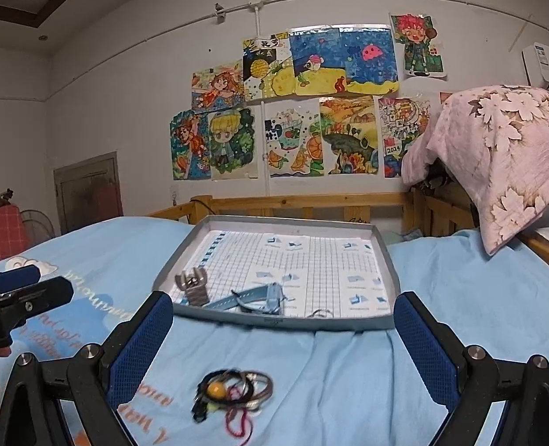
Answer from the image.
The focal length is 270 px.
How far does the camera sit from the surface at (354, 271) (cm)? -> 42.6 centimeters.
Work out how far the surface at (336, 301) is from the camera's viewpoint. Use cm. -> 37.1 centimeters.
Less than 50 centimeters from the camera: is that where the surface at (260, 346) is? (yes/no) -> Yes.
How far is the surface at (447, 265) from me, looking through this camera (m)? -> 0.369 meters.
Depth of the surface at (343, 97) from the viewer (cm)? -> 111.4 centimeters.
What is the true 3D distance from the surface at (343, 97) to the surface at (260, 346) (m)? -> 1.136 meters.
